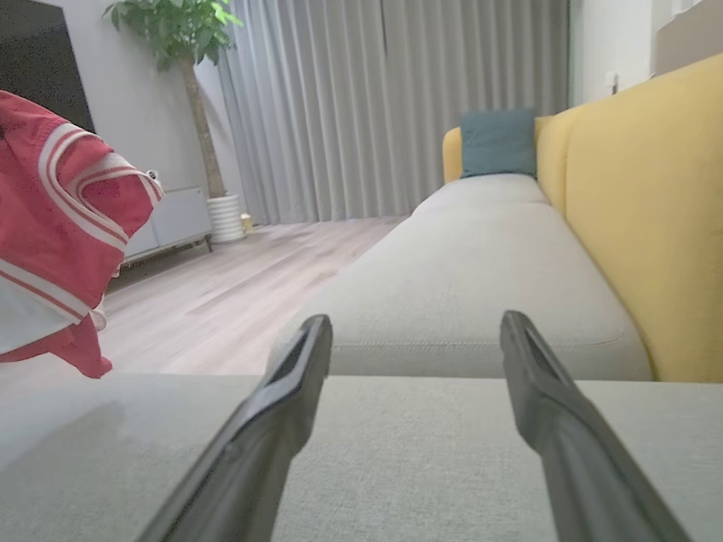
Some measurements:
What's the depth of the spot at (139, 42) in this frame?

About 319.4 cm.

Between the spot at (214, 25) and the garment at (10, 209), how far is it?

About 334.3 cm.

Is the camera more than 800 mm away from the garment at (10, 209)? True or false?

False.

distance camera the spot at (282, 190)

About 413.0 cm.

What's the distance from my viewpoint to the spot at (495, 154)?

About 252.0 cm.

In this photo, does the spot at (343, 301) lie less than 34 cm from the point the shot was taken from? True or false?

False.

